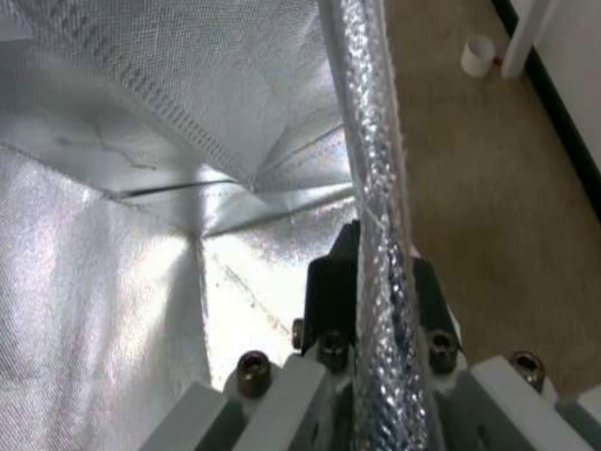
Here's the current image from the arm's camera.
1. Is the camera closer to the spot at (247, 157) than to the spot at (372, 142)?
no
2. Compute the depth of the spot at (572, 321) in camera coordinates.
778 millimeters
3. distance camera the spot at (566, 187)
922 millimeters
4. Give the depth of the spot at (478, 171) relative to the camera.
936 millimeters
